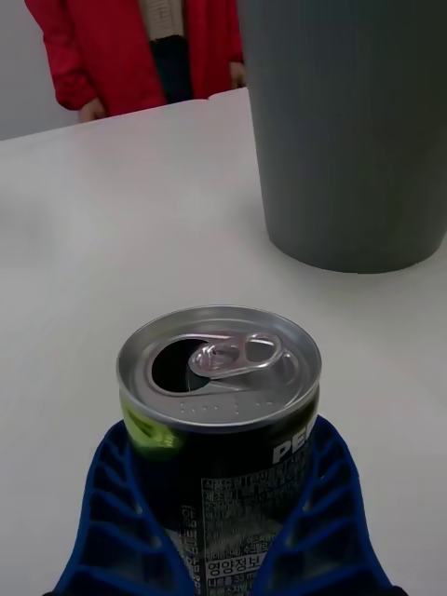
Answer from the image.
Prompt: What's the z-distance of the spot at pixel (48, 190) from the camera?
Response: 470 millimeters.

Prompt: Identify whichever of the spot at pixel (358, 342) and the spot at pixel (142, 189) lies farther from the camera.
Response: The spot at pixel (142, 189).

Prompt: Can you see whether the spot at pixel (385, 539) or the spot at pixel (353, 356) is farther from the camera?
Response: The spot at pixel (353, 356).

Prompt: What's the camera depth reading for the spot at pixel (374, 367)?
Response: 218 millimeters.

